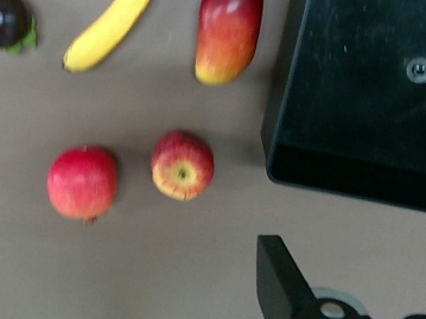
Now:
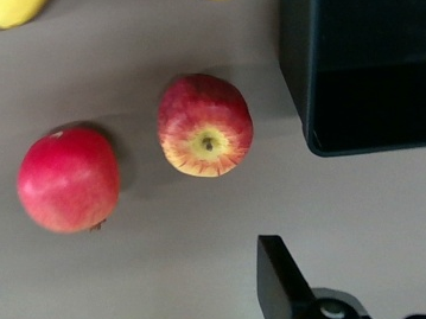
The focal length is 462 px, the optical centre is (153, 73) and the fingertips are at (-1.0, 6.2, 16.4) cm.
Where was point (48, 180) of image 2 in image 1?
[71, 175]
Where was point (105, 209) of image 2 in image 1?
[103, 205]
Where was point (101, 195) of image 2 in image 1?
[104, 194]
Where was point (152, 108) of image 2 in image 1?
[149, 146]
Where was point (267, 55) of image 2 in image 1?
[233, 128]
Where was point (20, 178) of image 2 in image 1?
[52, 171]
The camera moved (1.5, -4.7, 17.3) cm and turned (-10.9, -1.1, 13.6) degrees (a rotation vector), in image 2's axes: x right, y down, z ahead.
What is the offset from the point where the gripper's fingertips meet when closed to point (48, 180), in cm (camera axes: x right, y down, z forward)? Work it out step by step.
Same point in image 1: (71, 175)
Lens distortion: small
Without the rotation = (71, 175) rotated by (10.9, 1.1, -13.6) degrees = (97, 101)
Disparity in y = 101 - 180 = -79 px
Pixels from centre = 101 - 73 = 28 px
Depth = (focal length * move down - pixels from centre * move ahead) / disparity = (462 * (-4.7) - 28 * 17.3) / (-79) = (-2171.4 - 484.4) / (-79) = -2655.8 / (-79) = 33.6 cm
Right of the camera = (x - centre x) * depth / focal length = (48 - 153) * 33.6 / 462 = -7.6 cm
Down from the camera = (y - centre y) * depth / focal length = (180 - 73) * 33.6 / 462 = 7.8 cm
Offset = (right, down, depth) - fingertips = (-7.6, 7.8, 33.6) - (-1.0, 6.2, 16.4) = (-6.6, 1.6, 17.2) cm
Would closing now pinch that exact spot? no
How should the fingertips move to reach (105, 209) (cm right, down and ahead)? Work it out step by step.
Same point in image 1: (103, 205)
Lens distortion: small
Without the rotation = (103, 205) rotated by (10.9, 1.1, -13.6) degrees = (135, 121)
Disparity in y = 121 - 209 = -88 px
Pixels from centre = 121 - 73 = 48 px
Depth = (focal length * move down - pixels from centre * move ahead) / disparity = (462 * (-4.7) - 48 * 17.3) / (-88) = (-2171.4 - 830.4) / (-88) = -3001.8 / (-88) = 34.1 cm
Right of the camera = (x - centre x) * depth / focal length = (105 - 153) * 34.1 / 462 = -3.5 cm
Down from the camera = (y - centre y) * depth / focal length = (209 - 73) * 34.1 / 462 = 10.0 cm
Offset = (right, down, depth) - fingertips = (-3.5, 10.0, 34.1) - (-1.0, 6.2, 16.4) = (-2.5, 3.8, 17.7) cm
Would closing now pinch that exact spot? no
